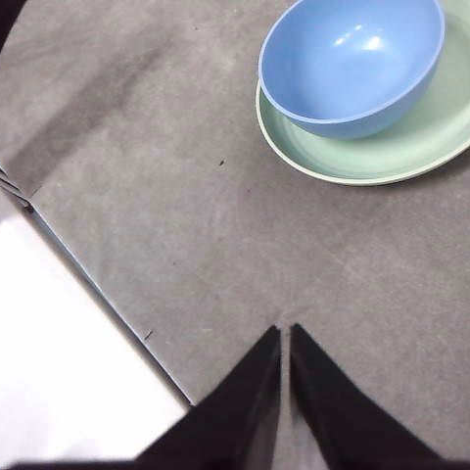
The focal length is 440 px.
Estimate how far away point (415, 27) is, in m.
0.338
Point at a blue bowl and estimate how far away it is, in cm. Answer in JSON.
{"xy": [346, 66], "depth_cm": 37.8}
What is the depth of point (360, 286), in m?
0.307
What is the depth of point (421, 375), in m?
0.273
